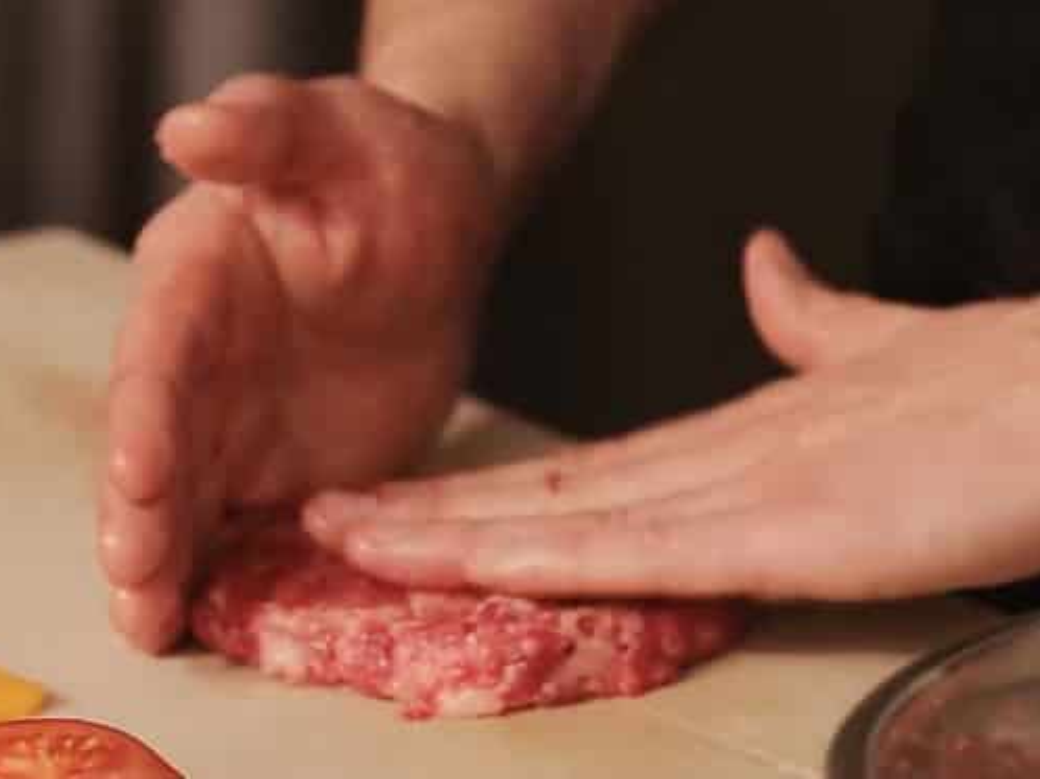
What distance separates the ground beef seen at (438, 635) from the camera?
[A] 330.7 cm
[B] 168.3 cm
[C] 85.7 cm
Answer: C
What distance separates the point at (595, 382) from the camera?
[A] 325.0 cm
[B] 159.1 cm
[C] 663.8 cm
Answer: B
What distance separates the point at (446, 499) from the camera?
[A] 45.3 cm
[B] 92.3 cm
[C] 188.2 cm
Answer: B
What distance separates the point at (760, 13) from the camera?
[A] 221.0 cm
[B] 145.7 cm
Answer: B
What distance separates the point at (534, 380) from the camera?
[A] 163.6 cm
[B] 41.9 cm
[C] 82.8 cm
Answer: A
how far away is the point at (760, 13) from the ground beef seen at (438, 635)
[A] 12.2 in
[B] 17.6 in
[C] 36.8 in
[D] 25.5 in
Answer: D
